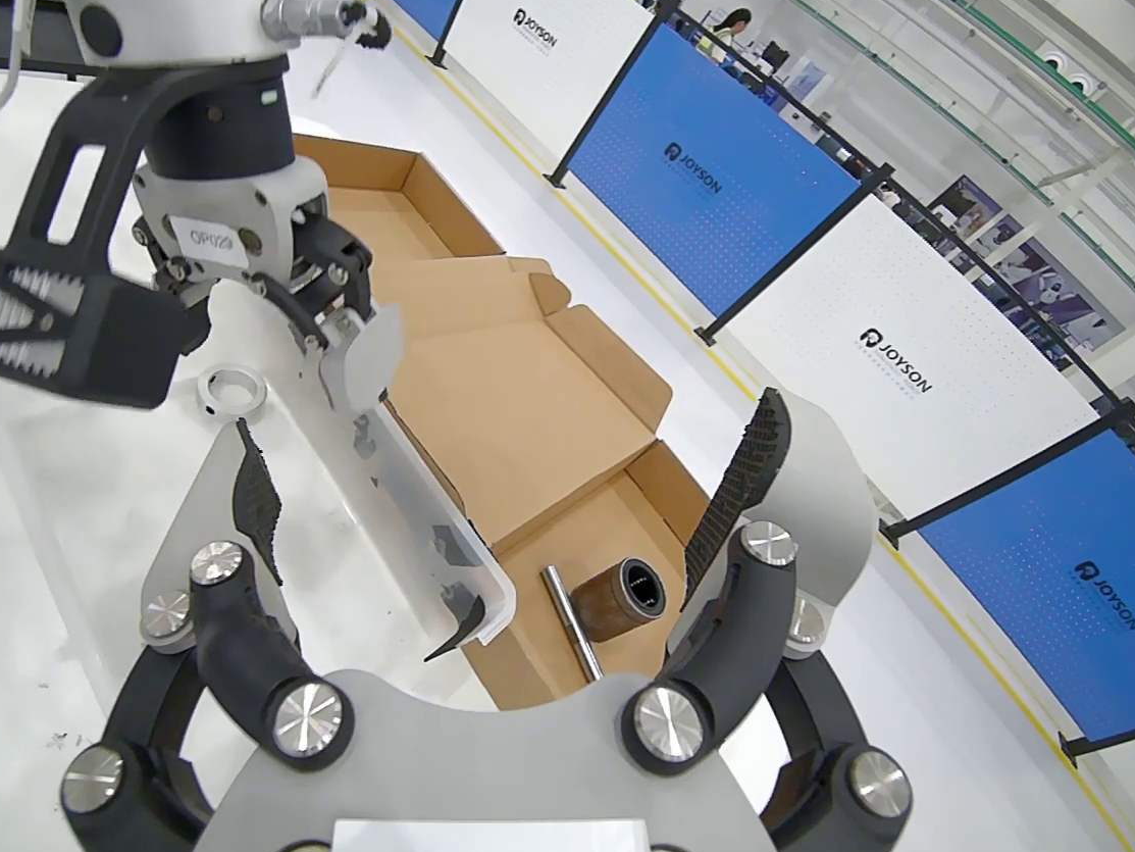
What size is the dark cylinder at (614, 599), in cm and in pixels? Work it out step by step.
Real size ~ 7.6 cm
Endpoints: (577, 616), (661, 580)
Apparent size = sqrt((661 - 577)**2 + (616 - 580)**2) = 91 px
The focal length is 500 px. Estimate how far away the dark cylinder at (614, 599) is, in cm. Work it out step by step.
Distance = focal length * real size / apparent size = 500 * 7.6 / 91 = 41.8 cm
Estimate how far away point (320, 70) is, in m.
2.503
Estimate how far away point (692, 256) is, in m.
2.728
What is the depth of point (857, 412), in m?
2.432
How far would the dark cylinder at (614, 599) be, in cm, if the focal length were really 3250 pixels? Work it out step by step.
Distance = focal length * real size / apparent size = 3250 * 7.6 / 91 = 271.4 cm
